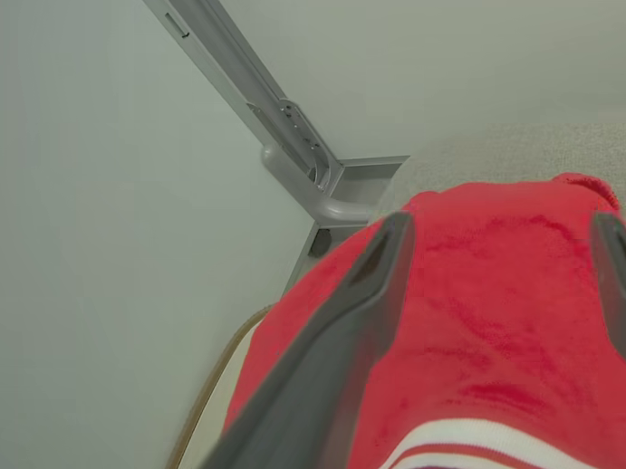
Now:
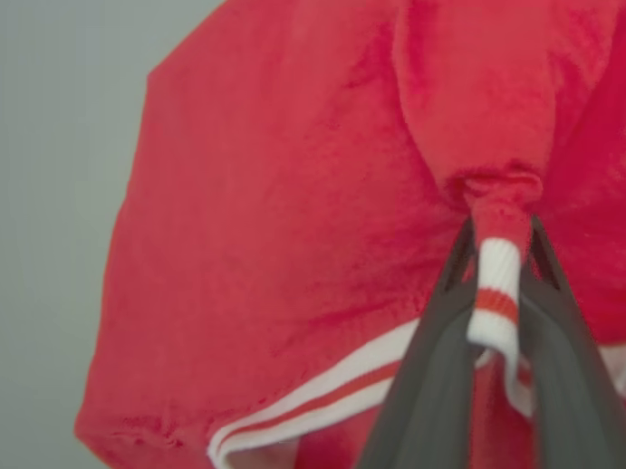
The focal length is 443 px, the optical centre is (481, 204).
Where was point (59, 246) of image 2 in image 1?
[70, 436]
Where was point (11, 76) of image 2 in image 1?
[66, 285]
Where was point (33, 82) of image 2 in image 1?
[82, 289]
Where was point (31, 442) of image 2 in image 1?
out of view
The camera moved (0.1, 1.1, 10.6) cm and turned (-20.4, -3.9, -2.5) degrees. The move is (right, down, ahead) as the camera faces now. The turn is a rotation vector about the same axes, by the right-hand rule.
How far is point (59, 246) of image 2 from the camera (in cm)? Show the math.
In image 1: (70, 436)
Lens distortion: too large to triangulate
Estimated depth ≈ 38.3 cm
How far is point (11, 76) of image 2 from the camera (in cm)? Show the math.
In image 1: (66, 285)
Lens distortion: too large to triangulate
Estimated depth ≈ 33.4 cm
